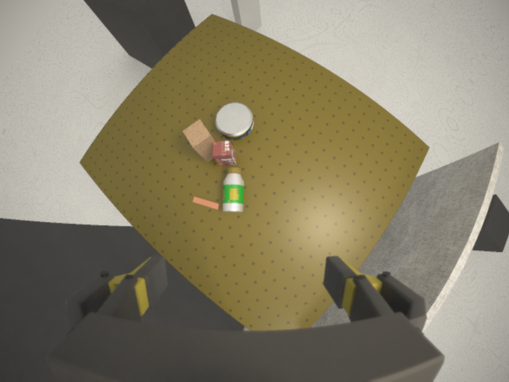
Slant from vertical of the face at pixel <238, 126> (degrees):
90
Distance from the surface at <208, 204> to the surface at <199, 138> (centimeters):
15.2
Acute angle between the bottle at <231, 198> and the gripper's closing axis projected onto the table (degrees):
89
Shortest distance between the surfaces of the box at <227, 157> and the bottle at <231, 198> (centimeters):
1.3
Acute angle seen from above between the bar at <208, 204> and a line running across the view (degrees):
16
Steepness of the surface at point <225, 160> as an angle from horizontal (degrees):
90
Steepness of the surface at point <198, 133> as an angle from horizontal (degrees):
0
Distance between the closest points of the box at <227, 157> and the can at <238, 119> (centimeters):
2.9
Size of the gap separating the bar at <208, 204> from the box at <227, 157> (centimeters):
8.2
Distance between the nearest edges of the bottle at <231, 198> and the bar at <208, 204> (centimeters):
1.6
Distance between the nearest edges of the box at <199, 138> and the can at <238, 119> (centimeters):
2.0
